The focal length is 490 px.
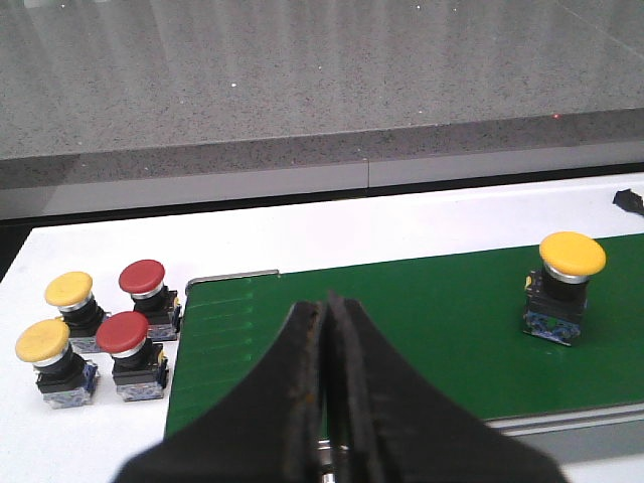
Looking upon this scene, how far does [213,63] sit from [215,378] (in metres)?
0.524

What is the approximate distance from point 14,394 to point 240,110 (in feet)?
1.234

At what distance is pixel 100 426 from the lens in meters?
0.395

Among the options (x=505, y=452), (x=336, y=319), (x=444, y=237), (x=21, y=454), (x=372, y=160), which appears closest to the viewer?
(x=505, y=452)

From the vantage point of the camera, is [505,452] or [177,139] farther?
[177,139]

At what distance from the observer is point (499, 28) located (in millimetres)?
780

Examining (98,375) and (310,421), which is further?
(98,375)

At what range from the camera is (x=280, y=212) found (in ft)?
1.969

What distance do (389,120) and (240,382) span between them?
516mm

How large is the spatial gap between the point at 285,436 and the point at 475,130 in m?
0.546

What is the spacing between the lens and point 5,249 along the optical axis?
1.952ft

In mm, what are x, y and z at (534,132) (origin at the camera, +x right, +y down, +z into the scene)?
(242, -99, 568)

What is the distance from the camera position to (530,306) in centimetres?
34.3

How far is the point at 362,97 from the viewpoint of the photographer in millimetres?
619

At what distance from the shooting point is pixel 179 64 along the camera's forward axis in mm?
738

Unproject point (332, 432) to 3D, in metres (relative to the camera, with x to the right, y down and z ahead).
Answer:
(0.002, 0.046, 0.107)

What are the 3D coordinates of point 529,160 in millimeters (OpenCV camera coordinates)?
(251, -71, 603)

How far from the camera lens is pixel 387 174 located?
0.603 meters

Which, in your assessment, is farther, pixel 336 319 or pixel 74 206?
pixel 74 206

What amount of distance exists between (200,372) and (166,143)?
29.6 cm

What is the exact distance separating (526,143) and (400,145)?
148 mm

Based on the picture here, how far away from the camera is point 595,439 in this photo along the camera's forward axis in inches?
13.34

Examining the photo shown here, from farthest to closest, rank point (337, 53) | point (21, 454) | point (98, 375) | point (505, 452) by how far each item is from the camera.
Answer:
point (337, 53)
point (98, 375)
point (21, 454)
point (505, 452)
